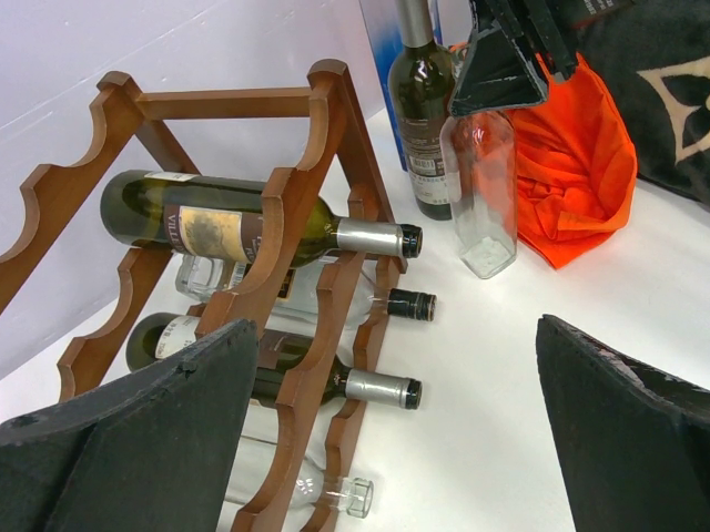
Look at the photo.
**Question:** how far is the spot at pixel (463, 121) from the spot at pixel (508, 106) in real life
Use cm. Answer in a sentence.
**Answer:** The real-world distance between the spot at pixel (508, 106) and the spot at pixel (463, 121) is approximately 5.8 cm.

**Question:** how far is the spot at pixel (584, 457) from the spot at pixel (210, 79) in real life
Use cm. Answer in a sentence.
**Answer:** The real-world distance between the spot at pixel (210, 79) and the spot at pixel (584, 457) is approximately 60.3 cm.

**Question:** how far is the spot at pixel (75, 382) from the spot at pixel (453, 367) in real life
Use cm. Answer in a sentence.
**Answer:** The real-world distance between the spot at pixel (453, 367) and the spot at pixel (75, 382) is approximately 33.5 cm.

